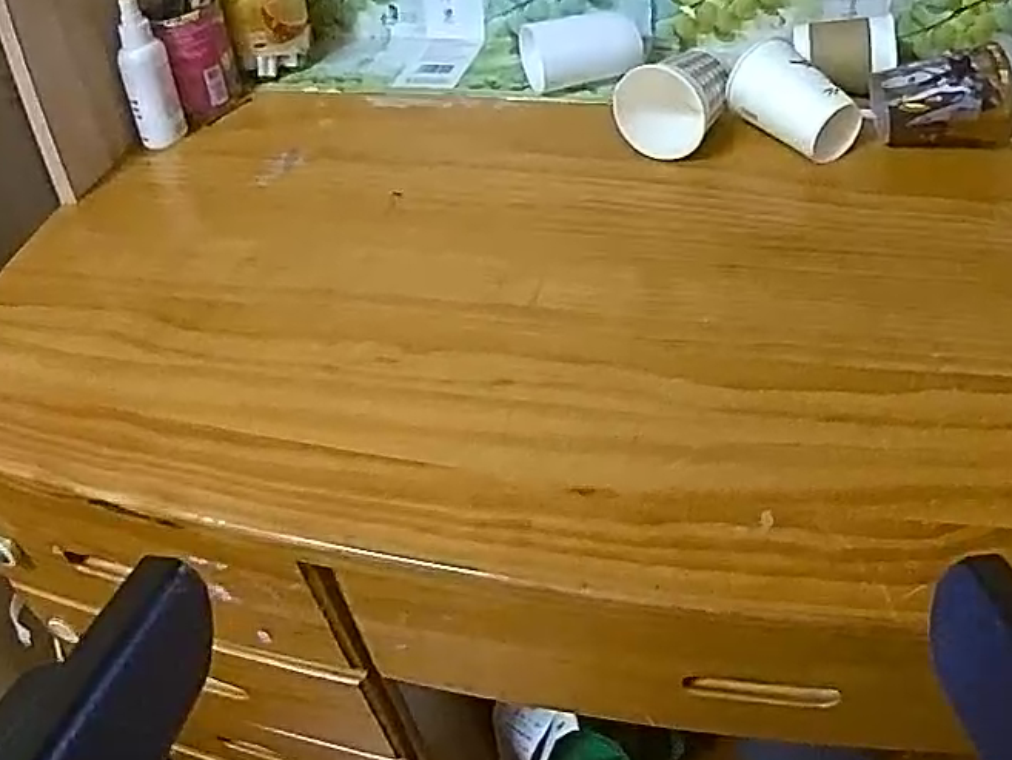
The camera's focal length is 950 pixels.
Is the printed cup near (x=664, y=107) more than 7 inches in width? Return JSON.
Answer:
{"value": false}
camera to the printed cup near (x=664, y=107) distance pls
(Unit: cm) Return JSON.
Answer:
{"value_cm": 67}
